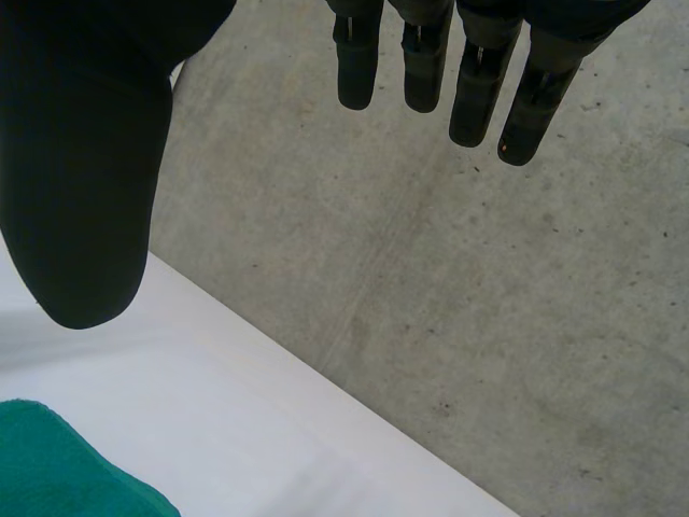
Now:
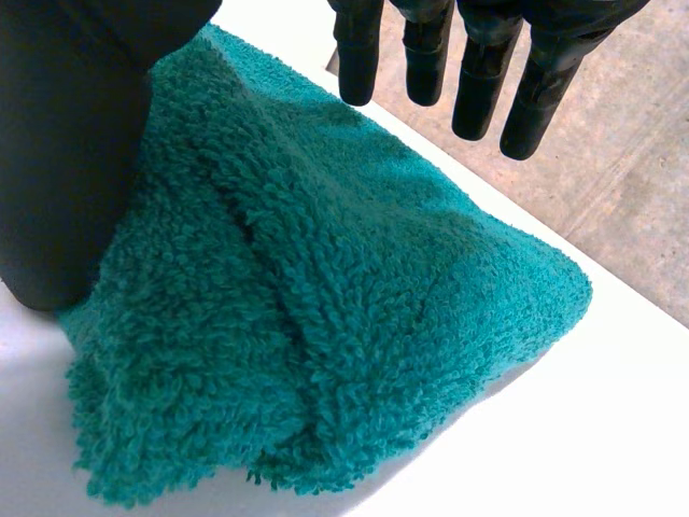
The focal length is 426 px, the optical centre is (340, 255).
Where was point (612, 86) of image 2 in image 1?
[331, 251]
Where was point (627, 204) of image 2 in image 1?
[356, 341]
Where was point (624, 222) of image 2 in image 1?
[357, 356]
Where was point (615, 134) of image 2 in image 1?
[339, 287]
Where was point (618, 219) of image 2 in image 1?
[353, 354]
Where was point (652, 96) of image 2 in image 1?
[357, 259]
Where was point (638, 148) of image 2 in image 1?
[356, 298]
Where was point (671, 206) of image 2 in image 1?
[383, 341]
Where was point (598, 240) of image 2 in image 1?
[343, 372]
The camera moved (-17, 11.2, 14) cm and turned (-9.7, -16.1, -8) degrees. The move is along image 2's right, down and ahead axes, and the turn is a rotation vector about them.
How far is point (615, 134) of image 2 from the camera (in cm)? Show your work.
Match in image 1: (339, 287)
Lens distortion: small
Without the rotation = (339, 287) rotated by (9.7, 16.1, 8) degrees = (462, 222)
Disparity in x = 462 - 615 = -153 px
Pixels from centre = 462 - 340 = 122 px
Depth = (focal length * move right - pixels from centre * move ahead) / disparity = (426 * (-17) - 122 * 14) / (-153) = (-7242 - 1708) / (-153) = -8950 / (-153) = 58.5 cm
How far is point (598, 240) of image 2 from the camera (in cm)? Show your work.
Match in image 1: (343, 372)
Lens distortion: small
Without the rotation = (343, 372) rotated by (9.7, 16.1, 8) degrees = (452, 308)
Disparity in x = 452 - 598 = -146 px
Pixels from centre = 452 - 340 = 112 px
Depth = (focal length * move right - pixels from centre * move ahead) / disparity = (426 * (-17) - 112 * 14) / (-146) = (-7242 - 1568) / (-146) = -8810 / (-146) = 60.3 cm
